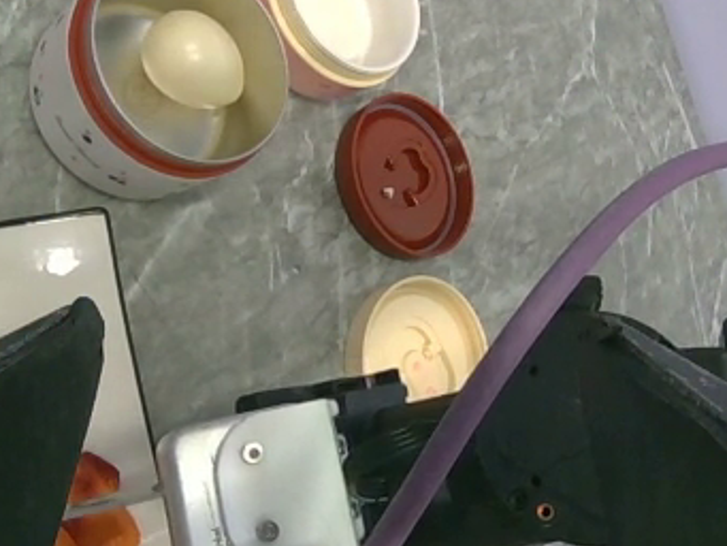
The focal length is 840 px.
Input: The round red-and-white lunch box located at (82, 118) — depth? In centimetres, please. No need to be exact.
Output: 39 cm
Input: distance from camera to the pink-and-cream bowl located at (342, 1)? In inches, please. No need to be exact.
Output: 22 in
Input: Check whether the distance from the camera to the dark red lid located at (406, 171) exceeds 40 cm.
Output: Yes
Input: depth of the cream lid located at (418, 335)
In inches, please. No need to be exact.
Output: 23 in
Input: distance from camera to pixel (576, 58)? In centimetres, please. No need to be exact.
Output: 77 cm
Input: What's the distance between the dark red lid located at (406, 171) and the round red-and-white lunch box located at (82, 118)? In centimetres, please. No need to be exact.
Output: 26 cm
